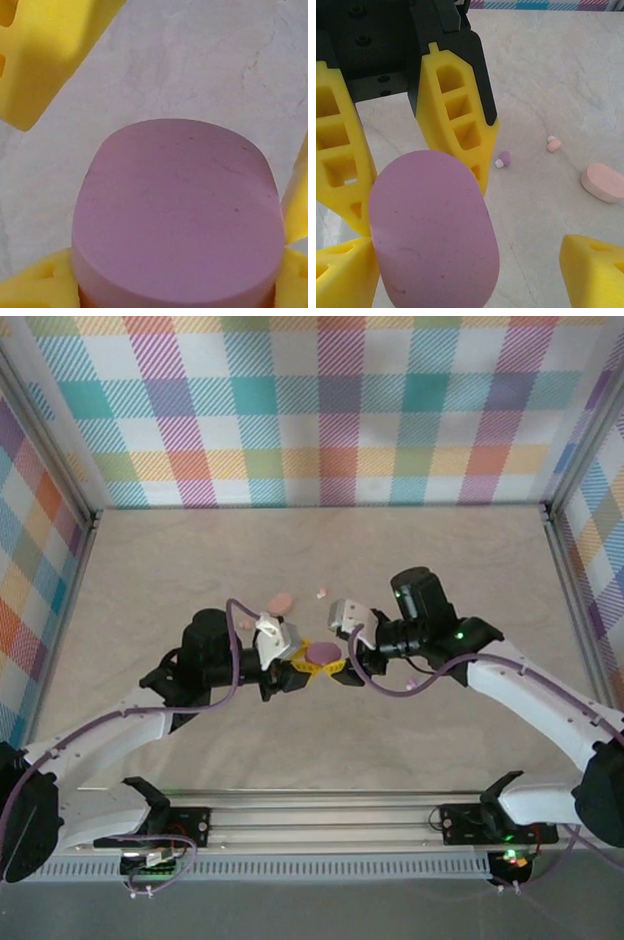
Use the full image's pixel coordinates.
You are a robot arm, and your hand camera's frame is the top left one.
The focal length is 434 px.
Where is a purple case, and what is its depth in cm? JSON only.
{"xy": [177, 216], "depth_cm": 7.5}
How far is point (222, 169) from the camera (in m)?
0.086
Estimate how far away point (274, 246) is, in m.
0.072
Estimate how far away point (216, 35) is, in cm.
52.6
